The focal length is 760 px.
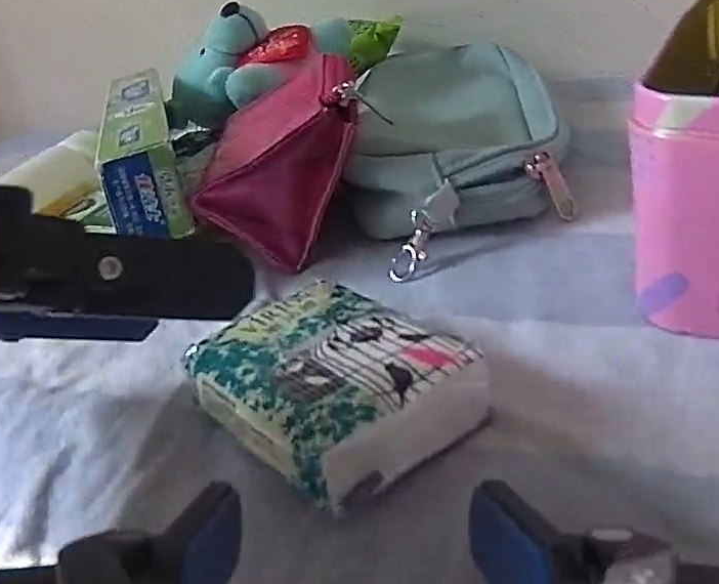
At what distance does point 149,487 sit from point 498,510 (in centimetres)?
12.9

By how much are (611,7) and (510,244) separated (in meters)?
0.28

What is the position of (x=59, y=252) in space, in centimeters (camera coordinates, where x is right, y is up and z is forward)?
(-5.7, 0.8, 13.8)

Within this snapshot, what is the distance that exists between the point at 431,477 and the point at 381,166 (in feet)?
0.48

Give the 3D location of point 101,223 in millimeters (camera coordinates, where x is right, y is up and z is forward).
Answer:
(-120, 32, 340)

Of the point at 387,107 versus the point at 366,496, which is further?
the point at 387,107

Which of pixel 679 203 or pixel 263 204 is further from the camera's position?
pixel 263 204

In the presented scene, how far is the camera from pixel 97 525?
0.665 ft

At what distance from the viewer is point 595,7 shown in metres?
0.47

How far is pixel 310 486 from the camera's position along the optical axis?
0.18 meters

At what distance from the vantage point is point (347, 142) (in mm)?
286

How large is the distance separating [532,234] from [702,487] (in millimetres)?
147

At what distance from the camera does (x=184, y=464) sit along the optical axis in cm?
21.7

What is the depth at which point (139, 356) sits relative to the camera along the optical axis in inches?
10.98

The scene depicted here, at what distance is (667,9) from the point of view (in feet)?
1.50

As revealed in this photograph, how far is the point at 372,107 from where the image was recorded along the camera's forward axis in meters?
0.39

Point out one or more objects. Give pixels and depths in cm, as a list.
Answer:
- mint pouch (460, 140): 30.4 cm

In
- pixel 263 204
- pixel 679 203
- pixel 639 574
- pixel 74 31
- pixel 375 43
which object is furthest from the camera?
pixel 74 31
